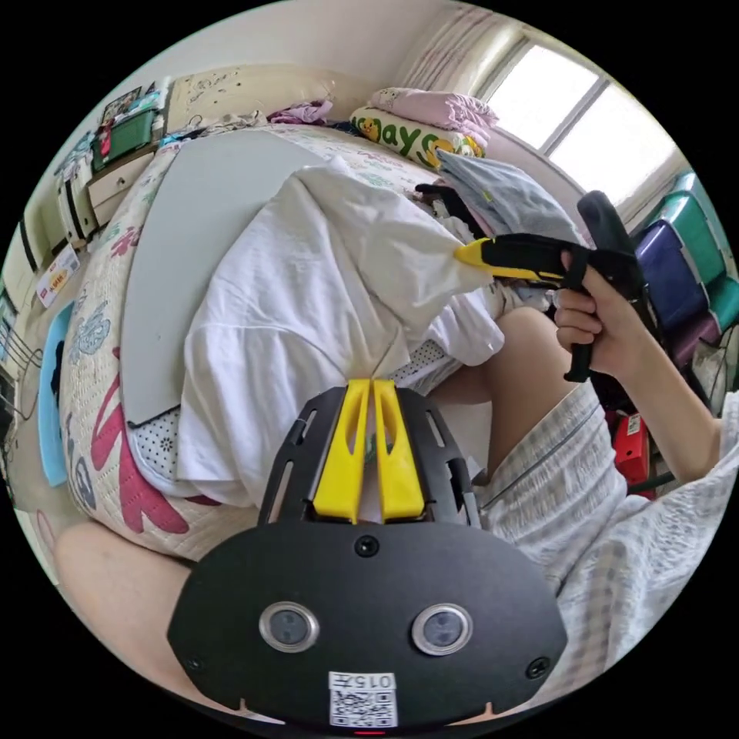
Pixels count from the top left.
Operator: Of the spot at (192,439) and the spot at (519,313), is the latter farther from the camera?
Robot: yes
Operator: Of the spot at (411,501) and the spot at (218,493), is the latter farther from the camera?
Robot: yes
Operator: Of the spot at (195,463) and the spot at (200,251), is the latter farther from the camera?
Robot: yes
